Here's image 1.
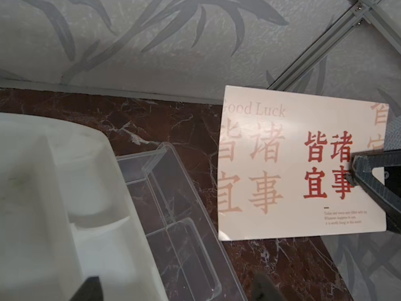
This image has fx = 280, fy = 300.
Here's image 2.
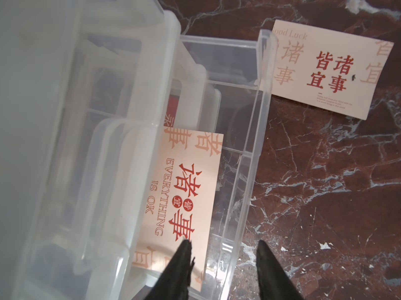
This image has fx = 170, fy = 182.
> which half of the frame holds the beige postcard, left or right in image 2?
Right.
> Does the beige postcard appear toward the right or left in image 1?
Right.
